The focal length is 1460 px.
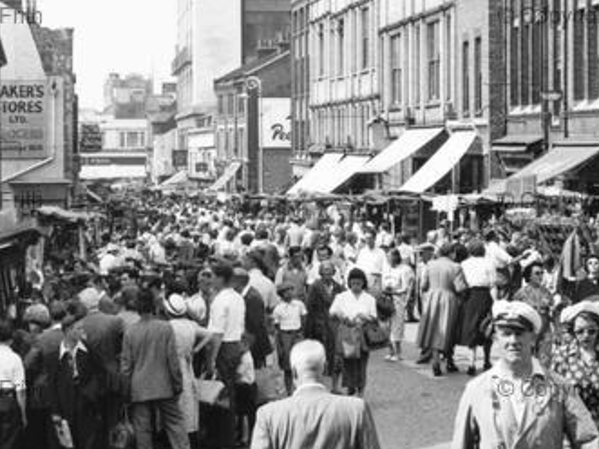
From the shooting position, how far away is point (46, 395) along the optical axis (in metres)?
12.2

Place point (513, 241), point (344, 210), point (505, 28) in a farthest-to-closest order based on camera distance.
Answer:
point (344, 210) → point (505, 28) → point (513, 241)

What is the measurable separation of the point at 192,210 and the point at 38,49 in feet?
48.0

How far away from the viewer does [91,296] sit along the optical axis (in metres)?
15.9

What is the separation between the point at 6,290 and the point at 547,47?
1977 cm

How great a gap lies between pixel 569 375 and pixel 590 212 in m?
21.3

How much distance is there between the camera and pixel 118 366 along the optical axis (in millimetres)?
12702

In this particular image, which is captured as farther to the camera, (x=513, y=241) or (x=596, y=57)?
(x=596, y=57)

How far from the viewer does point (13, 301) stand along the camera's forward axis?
19915mm

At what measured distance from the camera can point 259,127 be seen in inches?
2974

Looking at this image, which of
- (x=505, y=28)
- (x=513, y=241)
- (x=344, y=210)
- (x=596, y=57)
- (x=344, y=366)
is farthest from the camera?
(x=344, y=210)

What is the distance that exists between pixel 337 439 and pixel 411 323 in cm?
1893

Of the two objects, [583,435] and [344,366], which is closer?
[583,435]

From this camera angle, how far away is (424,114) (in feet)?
152

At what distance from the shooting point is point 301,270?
1903 centimetres

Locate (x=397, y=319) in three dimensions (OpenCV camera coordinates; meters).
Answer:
(1.35, 1.31, 20.30)

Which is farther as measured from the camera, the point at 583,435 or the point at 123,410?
the point at 123,410

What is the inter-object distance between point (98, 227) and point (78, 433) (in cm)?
3406

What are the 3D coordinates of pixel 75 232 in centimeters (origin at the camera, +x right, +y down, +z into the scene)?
(-574, 21, 3737)

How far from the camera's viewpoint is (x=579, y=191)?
3141 centimetres

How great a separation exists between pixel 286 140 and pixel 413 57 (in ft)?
93.1

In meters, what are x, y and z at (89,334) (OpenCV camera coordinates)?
(-1.81, 0.95, 12.63)

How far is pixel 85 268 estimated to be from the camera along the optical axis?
82.7 feet
